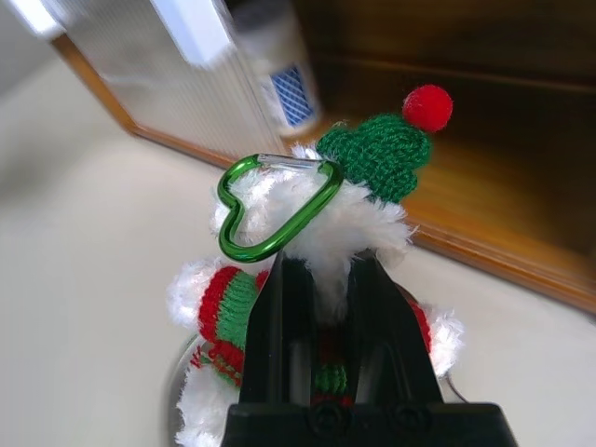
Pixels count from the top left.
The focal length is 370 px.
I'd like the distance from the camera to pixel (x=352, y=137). about 10.5cm
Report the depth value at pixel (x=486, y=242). about 23.1cm
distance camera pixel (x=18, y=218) about 43.1cm
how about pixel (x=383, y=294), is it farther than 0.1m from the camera nope
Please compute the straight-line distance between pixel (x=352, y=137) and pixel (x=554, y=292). about 17.9cm
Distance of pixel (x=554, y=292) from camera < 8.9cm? nope
